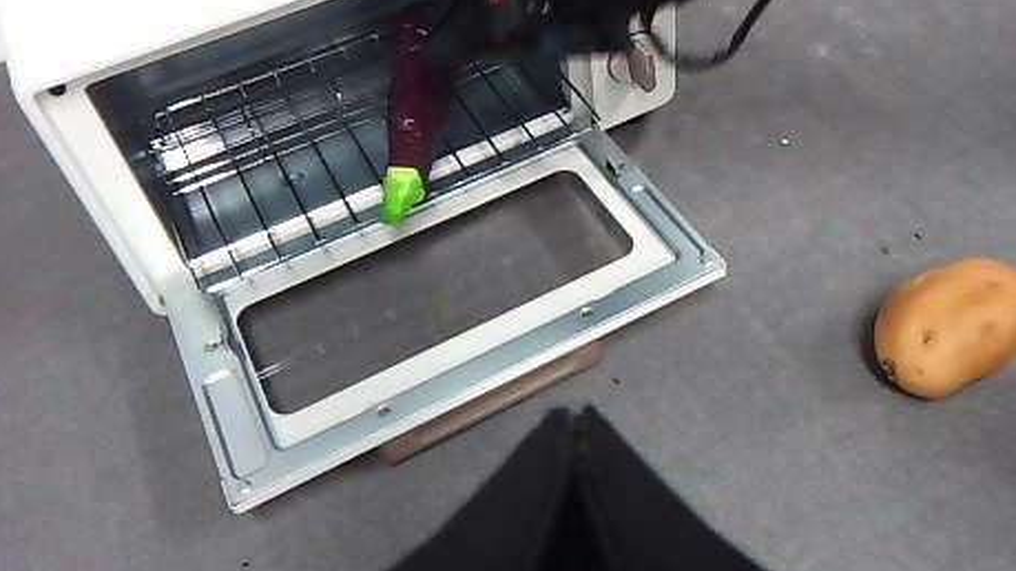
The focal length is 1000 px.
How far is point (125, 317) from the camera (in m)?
0.64
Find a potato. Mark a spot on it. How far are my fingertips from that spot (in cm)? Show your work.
Where the fingertips would meet: pixel (580, 479), depth: about 12.3 cm
Potato: pixel (957, 324), depth: about 51.8 cm
Forward = object depth - fingertip depth = 51.8 - 12.3 = 39.5 cm
Right of the fingertips: about 19.7 cm
Down from the fingertips: about 1.5 cm
Straight-line distance = sqrt(forward^2 + right^2 + down^2) = sqrt(39.5^2 + 19.7^2 + 1.5^2) = 44.2 cm
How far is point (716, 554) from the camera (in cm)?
9.1
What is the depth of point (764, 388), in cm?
56.4
